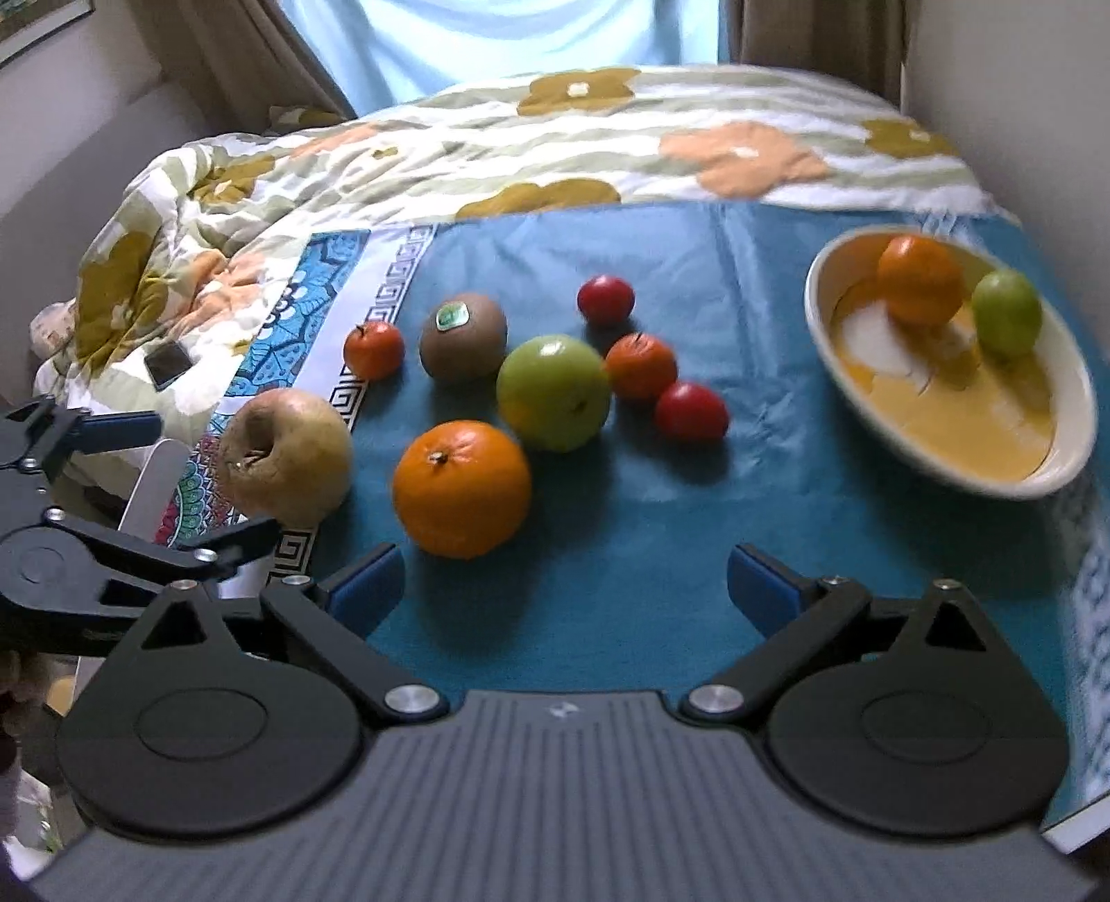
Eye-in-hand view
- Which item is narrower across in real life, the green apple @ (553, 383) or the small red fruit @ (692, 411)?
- The small red fruit.
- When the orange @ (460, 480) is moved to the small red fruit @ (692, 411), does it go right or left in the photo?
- Right.
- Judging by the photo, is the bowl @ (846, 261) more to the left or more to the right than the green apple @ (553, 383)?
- Right.
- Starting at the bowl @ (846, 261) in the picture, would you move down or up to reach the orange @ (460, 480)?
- Down.
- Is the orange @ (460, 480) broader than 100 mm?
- No.
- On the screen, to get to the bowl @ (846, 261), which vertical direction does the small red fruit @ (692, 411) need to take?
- Up.
